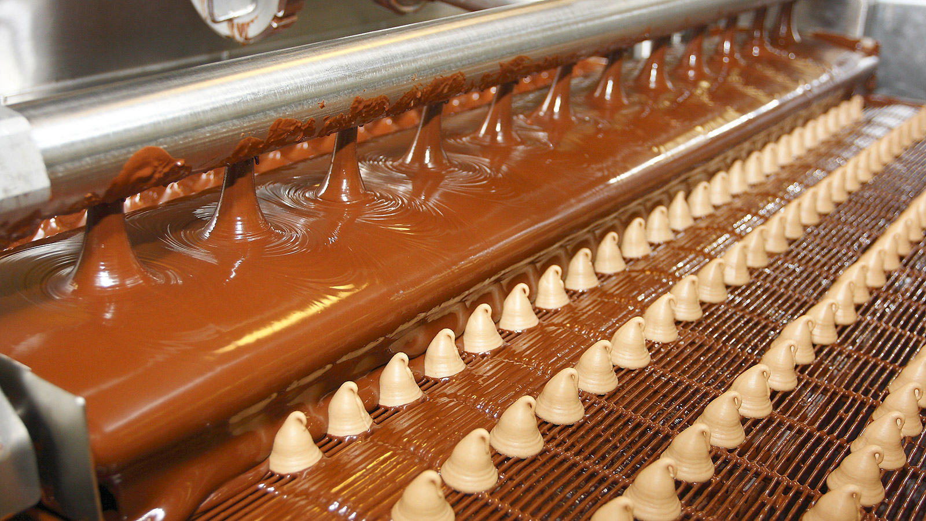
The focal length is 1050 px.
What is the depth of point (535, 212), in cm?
68.7
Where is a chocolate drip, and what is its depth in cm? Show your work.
Position in the image: (106, 254)
Opposite edges: (104, 291), (109, 202)
Span in pixels = √((109 - 104)² + (291 - 202)²) = 89 px
True span ≈ 4.4 cm
Depth = focal length × true span / span in pixels = 1050 × 4.4 / 89 = 51.9 cm
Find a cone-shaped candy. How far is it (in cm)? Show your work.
Position in the image: (470, 465)
Opposite edges: (463, 492), (481, 428)
Span in pixels = √((481 - 463)² + (492 - 428)²) = 66 px
True span ≈ 3.2 cm
Depth = focal length × true span / span in pixels = 1050 × 3.2 / 66 = 50.9 cm
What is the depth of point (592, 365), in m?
0.59
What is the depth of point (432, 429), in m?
0.55
